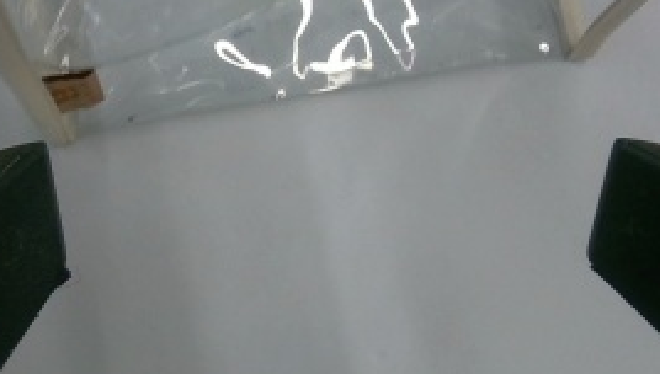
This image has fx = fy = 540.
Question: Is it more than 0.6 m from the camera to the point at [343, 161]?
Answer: No.

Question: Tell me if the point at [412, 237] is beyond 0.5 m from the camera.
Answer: No.

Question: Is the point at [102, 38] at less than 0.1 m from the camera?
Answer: No.

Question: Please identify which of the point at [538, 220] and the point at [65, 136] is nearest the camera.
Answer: point at [65, 136]

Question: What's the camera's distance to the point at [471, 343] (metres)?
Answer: 0.242

